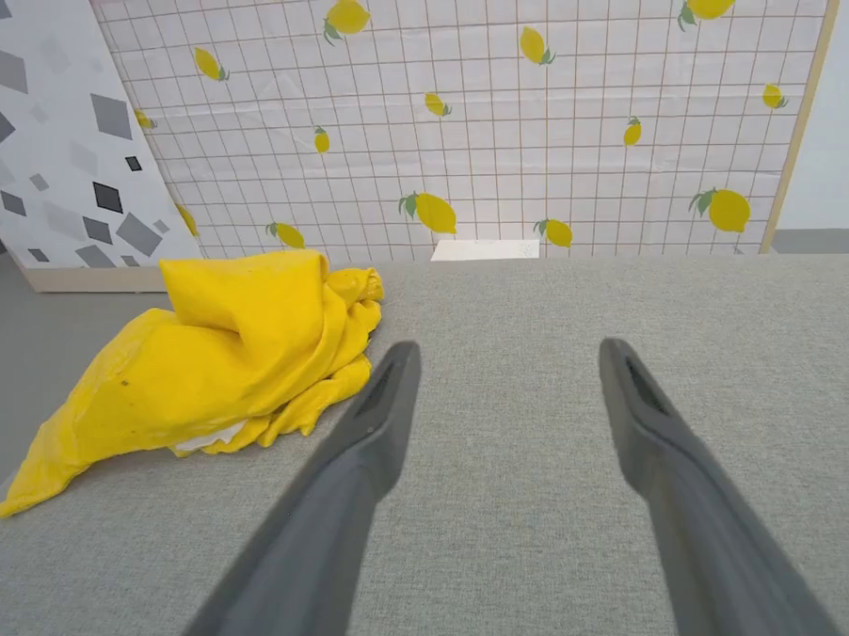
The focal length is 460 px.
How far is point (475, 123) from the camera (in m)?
0.849
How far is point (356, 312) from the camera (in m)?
0.339
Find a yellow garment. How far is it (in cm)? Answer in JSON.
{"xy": [250, 358], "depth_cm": 26.2}
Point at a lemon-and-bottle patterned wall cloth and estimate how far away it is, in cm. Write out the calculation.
Position in the image: (371, 128)
Edges: (146, 132), (792, 132)
Apparent size = 792 - 146 = 646 px
True size: about 123.8 cm
Depth = focal length * true size / apparent size = 460 * 123.8 / 646 = 88.2 cm
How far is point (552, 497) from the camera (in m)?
0.236
